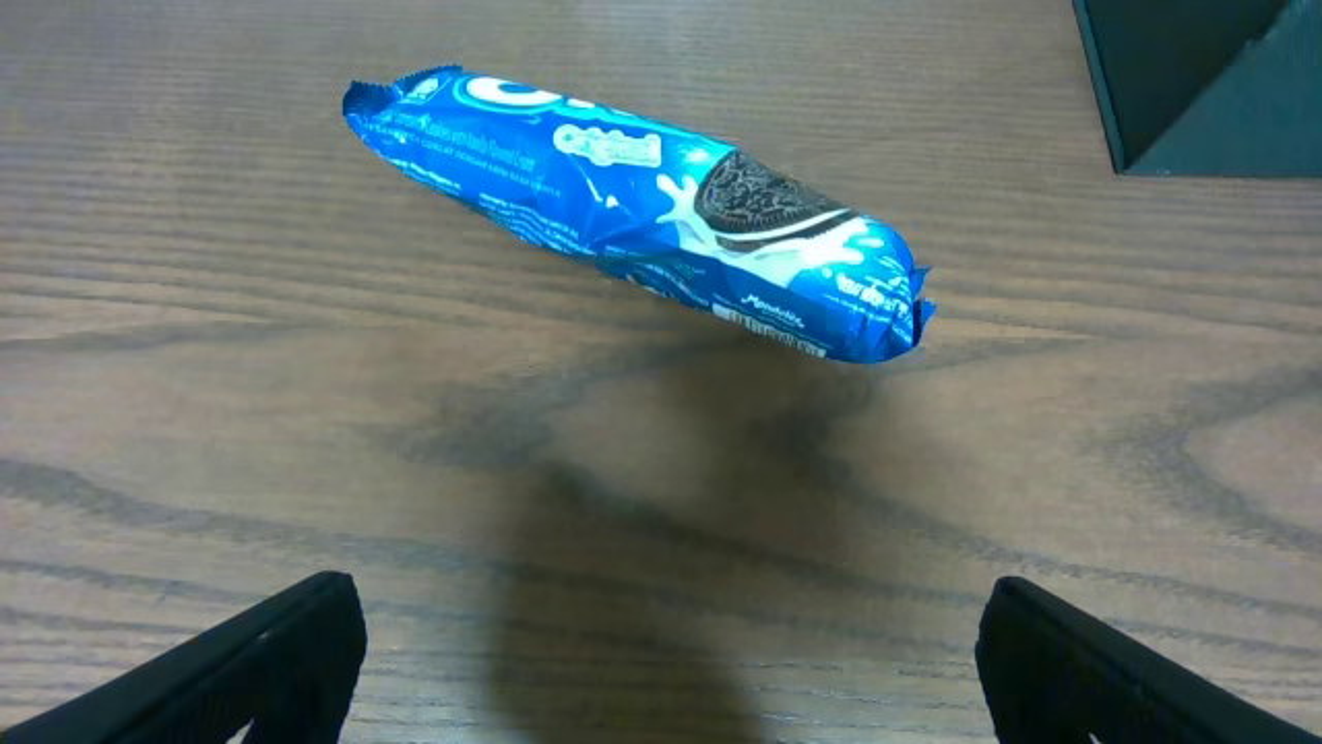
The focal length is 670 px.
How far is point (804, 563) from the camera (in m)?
0.192
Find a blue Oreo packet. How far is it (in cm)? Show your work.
Pixel: (643, 207)
Endpoints: (611, 273), (670, 125)
Size in pixels = sqrt((670 - 611)^2 + (273 - 125)^2) = 159 px
True size ≈ 4.7 cm
Depth = focal length * true size / size in pixels = 670 * 4.7 / 159 = 19.8 cm
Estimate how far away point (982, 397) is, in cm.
20.8
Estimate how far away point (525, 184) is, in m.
0.198
